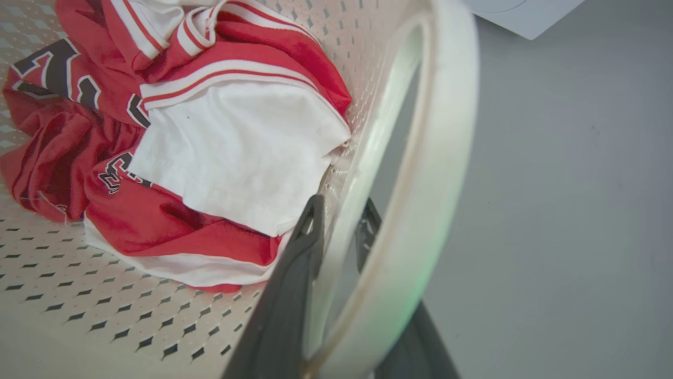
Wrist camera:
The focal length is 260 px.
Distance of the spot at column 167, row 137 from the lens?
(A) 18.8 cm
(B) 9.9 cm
A

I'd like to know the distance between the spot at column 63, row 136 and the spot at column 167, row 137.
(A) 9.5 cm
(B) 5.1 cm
A

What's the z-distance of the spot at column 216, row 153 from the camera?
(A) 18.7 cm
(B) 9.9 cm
A

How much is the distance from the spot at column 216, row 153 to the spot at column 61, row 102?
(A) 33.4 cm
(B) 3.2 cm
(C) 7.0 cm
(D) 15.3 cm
D

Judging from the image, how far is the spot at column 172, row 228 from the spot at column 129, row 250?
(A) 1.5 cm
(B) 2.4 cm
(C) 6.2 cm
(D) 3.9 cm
D

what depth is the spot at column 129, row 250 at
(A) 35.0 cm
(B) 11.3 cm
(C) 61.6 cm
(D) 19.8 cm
D

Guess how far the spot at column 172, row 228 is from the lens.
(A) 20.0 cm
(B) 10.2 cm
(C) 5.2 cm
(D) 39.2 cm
A

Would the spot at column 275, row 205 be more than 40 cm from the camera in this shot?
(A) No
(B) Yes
A

